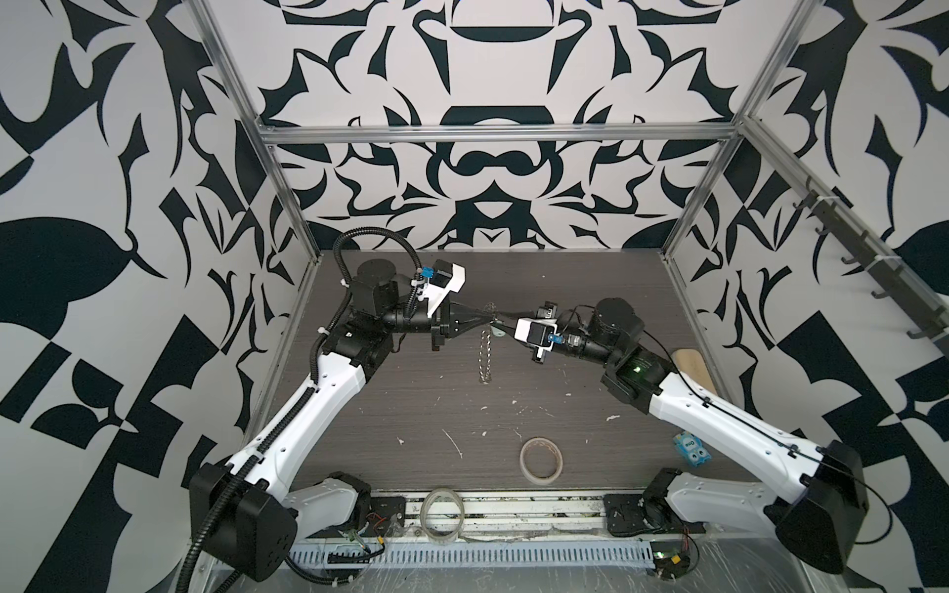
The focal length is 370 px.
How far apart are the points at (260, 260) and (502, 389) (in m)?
0.71
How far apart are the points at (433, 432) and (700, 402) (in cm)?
57.9
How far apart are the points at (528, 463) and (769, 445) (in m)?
0.48
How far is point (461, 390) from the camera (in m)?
0.93
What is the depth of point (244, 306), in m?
0.92
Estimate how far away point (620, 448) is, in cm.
84.2
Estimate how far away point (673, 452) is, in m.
0.84
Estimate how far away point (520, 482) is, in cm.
80.1
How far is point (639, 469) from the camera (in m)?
0.82
